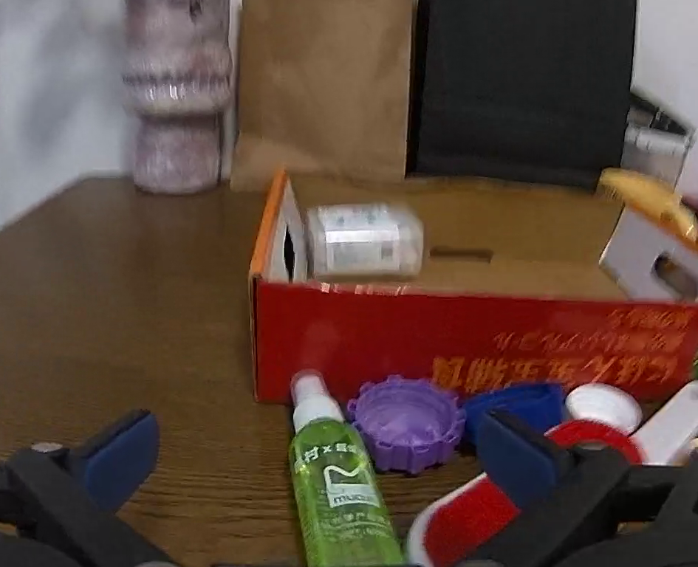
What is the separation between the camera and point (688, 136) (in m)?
0.604

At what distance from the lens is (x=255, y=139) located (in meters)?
0.648

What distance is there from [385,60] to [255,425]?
47.5 centimetres

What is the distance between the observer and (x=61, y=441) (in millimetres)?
237

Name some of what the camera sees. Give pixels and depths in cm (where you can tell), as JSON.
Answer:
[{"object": "brown paper bag", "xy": [323, 76], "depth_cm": 61.0}, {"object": "red cardboard box", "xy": [508, 349], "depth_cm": 27.2}, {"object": "clear jar", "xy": [364, 238]}, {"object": "black bag", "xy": [527, 61], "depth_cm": 56.3}, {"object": "purple lid", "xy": [406, 427], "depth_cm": 24.4}, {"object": "green spray bottle", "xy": [338, 489], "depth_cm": 19.2}]

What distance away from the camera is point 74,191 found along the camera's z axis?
618mm

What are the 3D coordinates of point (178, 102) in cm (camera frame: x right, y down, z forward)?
(-18.7, -20.1, 56.6)

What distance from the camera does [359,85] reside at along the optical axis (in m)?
0.609

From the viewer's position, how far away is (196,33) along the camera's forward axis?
542 millimetres

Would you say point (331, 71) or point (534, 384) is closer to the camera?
point (534, 384)

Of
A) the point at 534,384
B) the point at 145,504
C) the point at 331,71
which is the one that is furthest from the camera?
the point at 331,71

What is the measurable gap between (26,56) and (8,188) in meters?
0.206

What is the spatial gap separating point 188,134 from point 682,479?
0.609m

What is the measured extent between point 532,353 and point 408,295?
77mm

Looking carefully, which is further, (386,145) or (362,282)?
(386,145)

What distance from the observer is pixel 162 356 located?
0.315m

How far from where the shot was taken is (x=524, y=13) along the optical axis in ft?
1.778

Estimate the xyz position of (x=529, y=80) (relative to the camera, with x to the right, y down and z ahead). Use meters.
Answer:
(0.206, -0.228, 0.571)
